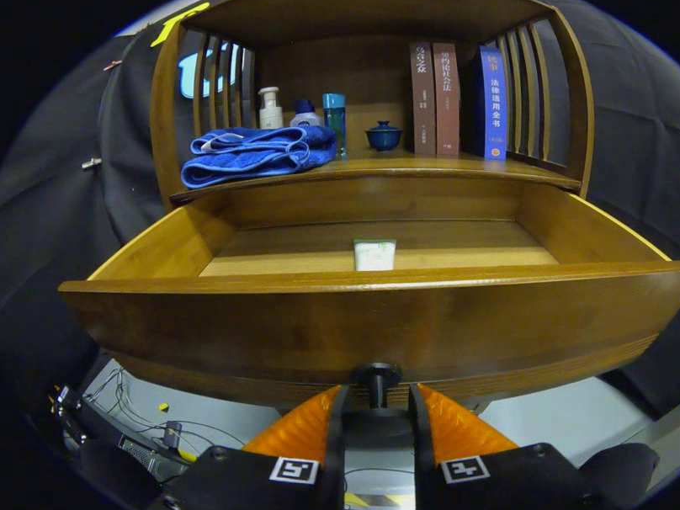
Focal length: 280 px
[request] Could you work out the distance between the surface at (179, 233) and the surface at (290, 189)? Report lengths in centimeters. Roughly is fine.
[reply] 19
[request] Could you work out the distance between the surface at (243, 249) and the surface at (431, 355)? Report lengths in centimeters. Roughly is fine.
[reply] 34
[request] Could you work out the distance between the surface at (448, 374) and the surface at (586, 267)? Report lengths in centimeters. Roughly is fine.
[reply] 11
[request] Give me the depth of the surface at (243, 249). Report lengths in centimeters. Roughly is fine.
[reply] 40
